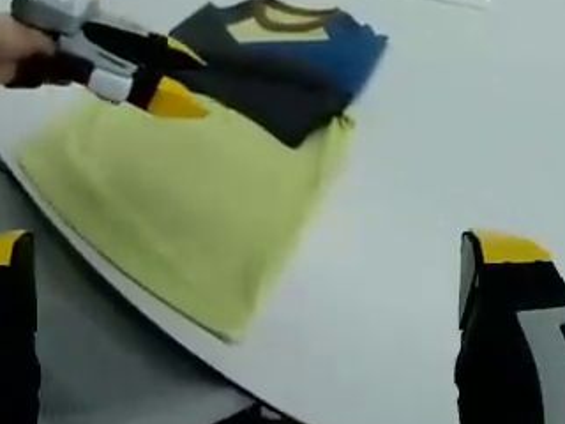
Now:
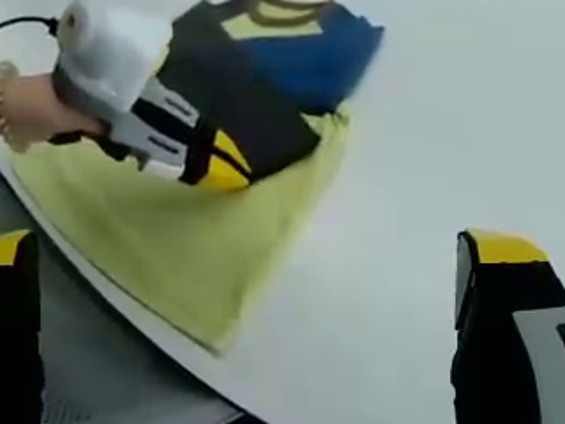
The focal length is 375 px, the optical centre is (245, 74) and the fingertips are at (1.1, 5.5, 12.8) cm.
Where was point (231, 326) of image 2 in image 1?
[244, 317]
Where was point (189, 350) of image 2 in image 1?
[201, 339]
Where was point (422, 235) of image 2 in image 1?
[424, 236]
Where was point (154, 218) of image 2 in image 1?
[164, 209]
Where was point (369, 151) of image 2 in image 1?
[373, 156]
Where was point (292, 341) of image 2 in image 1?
[302, 331]
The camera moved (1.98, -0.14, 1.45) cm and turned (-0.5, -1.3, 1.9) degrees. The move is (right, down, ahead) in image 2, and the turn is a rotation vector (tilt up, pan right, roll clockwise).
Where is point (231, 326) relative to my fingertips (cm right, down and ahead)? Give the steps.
In image 1: (244, 317)
Lens distortion: too large to triangulate
Depth ≈ 22.5 cm
Right of the camera ≈ -1.0 cm
Down from the camera ≈ 18.1 cm
Offset = (right, down, depth) - fingertips = (-1.0, 18.1, 22.5) - (1.1, 5.5, 12.8) = (-2.1, 12.6, 9.7) cm
Would closing now pinch that exact spot? no
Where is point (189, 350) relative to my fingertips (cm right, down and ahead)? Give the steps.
In image 1: (201, 339)
Lens distortion: too large to triangulate
Depth ≈ 21.6 cm
Right of the camera ≈ -4.0 cm
Down from the camera ≈ 20.1 cm
Offset = (right, down, depth) - fingertips = (-4.0, 20.1, 21.6) - (1.1, 5.5, 12.8) = (-5.1, 14.6, 8.8) cm
Would closing now pinch that exact spot? no
